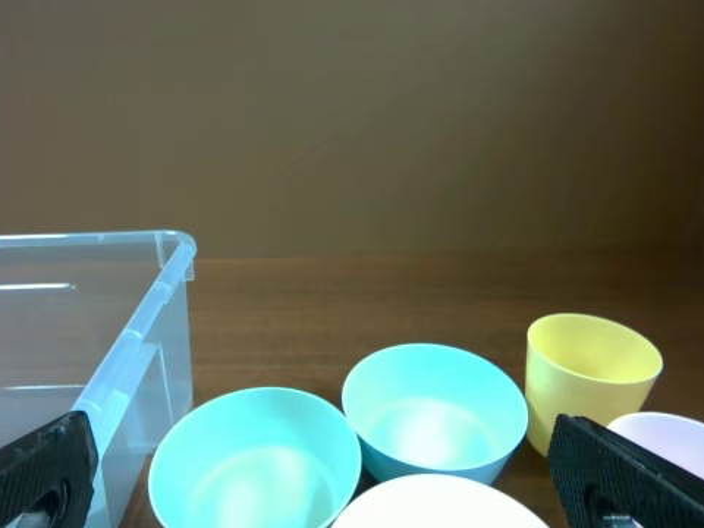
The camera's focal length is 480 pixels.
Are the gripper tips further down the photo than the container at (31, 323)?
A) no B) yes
B) yes
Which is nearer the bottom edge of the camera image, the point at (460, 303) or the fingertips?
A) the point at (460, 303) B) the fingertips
B) the fingertips
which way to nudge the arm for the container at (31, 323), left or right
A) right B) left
B) left
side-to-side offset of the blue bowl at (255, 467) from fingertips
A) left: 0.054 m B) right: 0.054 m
A) left: 0.054 m
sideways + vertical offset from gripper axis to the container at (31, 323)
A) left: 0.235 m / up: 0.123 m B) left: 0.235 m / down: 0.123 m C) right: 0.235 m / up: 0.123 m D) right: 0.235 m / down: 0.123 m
B) left: 0.235 m / down: 0.123 m
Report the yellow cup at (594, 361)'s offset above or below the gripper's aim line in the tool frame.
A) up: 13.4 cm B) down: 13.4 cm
B) down: 13.4 cm
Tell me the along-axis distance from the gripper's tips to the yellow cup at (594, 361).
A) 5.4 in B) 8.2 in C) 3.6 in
B) 8.2 in
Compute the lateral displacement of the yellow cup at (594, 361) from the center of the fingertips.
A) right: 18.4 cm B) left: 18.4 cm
A) right: 18.4 cm
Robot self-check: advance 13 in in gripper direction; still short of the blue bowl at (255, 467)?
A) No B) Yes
A) No
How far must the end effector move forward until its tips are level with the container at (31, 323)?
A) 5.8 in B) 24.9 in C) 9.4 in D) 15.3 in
C) 9.4 in
